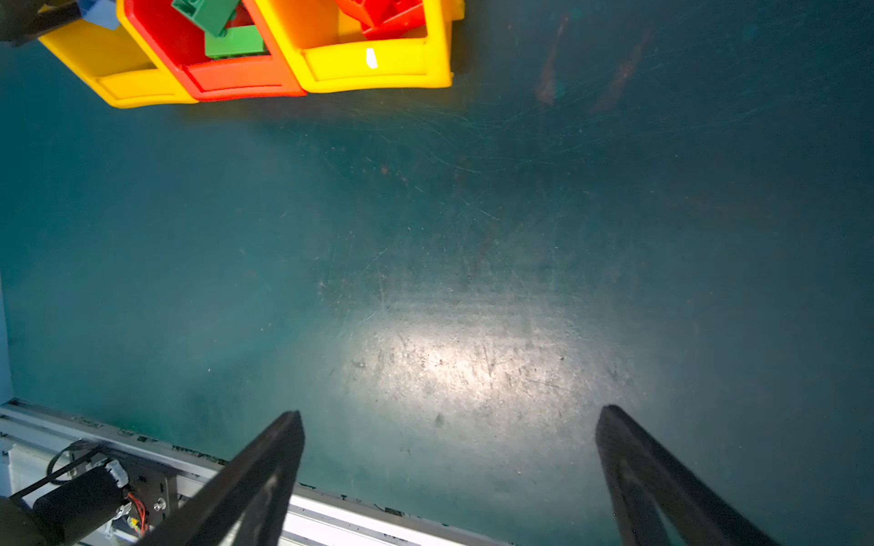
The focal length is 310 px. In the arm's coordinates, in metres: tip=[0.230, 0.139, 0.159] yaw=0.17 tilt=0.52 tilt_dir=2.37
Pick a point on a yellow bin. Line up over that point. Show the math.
Yellow bin: pixel (335, 61)
Spot straight below the gripper: (496, 316)
Gap right in the picture ≈ -0.108 m
Gap up in the picture ≈ 0.172 m
Picture right, in the arm's axes = (cos(yaw), sin(yaw)) = (cos(0.17), sin(0.17)) = (0.986, 0.169)
Picture up, in the arm's axes = (-sin(yaw), cos(yaw)) = (-0.169, 0.986)
Move = gap right * picture right + gap up * picture up = -0.108 * (0.986, 0.169) + 0.172 * (-0.169, 0.986) = (-0.136, 0.151) m
New position = tip + move = (0.230, 0.139) + (-0.136, 0.151) = (0.094, 0.290) m
Distance to move = sqrt((-0.136)^2 + 0.151^2) = 0.203 m
Lined up to begin with (within 0.02 m)? 0.203 >= 0.02, so no
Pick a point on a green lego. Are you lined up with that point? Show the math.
Green lego: pixel (241, 42)
Spot straight below the gripper: (496, 316)
Gap right in the picture ≈ -0.202 m
Gap up in the picture ≈ 0.205 m
Picture right, in the arm's axes = (cos(yaw), sin(yaw)) = (cos(0.17), sin(0.17)) = (0.986, 0.169)
Picture up, in the arm's axes = (-sin(yaw), cos(yaw)) = (-0.169, 0.986)
Move = gap right * picture right + gap up * picture up = -0.202 * (0.986, 0.169) + 0.205 * (-0.169, 0.986) = (-0.234, 0.168) m
New position = tip + move = (0.230, 0.139) + (-0.234, 0.168) = (-0.004, 0.307) m
Distance to move = sqrt((-0.234)^2 + 0.168^2) = 0.288 m
Lined up (within 0.02 m)? 0.288 >= 0.02, so no
